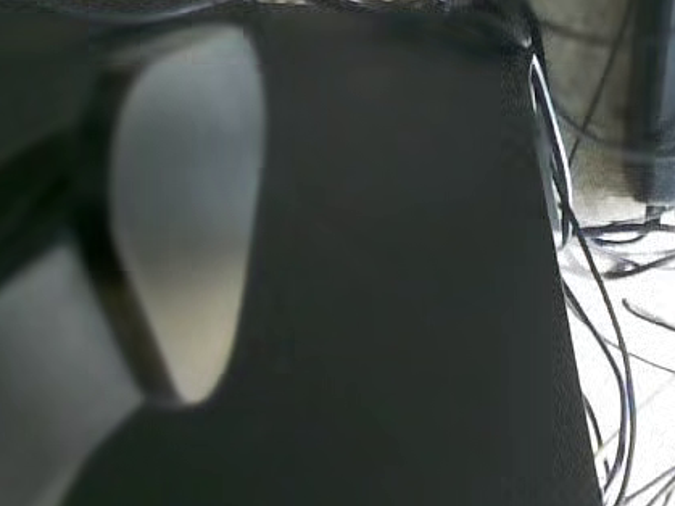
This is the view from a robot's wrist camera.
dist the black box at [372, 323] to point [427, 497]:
8.2 cm
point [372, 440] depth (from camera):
28.9 cm
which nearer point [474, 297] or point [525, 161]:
point [474, 297]
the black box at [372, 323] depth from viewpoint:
33.7 cm
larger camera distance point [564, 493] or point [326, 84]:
point [326, 84]
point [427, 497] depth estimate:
27.0 cm
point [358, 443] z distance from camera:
28.9 cm
